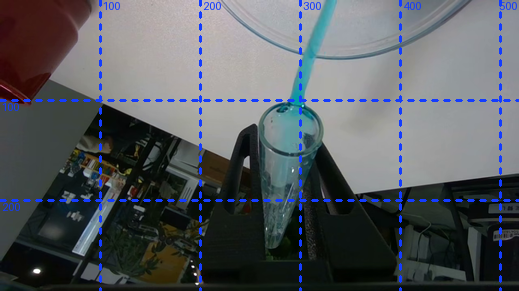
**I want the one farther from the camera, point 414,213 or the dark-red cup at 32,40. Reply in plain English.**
Of point 414,213 and the dark-red cup at 32,40, the more distant from the viewpoint is point 414,213.

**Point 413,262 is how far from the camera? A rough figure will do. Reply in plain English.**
The range from the camera to point 413,262 is 271 cm.

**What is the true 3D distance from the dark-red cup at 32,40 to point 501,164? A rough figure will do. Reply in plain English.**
Taking depth into account, the dark-red cup at 32,40 and point 501,164 are 35 cm apart.

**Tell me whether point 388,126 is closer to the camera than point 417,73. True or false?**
false

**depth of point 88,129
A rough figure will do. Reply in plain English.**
Along the camera's viewing axis, point 88,129 is 157 cm out.

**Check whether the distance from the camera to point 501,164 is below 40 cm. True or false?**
true

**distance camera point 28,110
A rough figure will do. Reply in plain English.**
Relative to the camera, point 28,110 sits at a depth of 55 cm.

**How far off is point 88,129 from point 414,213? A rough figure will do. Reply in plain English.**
Point 414,213 and point 88,129 are 274 cm apart.

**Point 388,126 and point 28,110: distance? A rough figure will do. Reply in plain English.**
Measured in 3D, the distance from point 388,126 to point 28,110 is 68 cm.

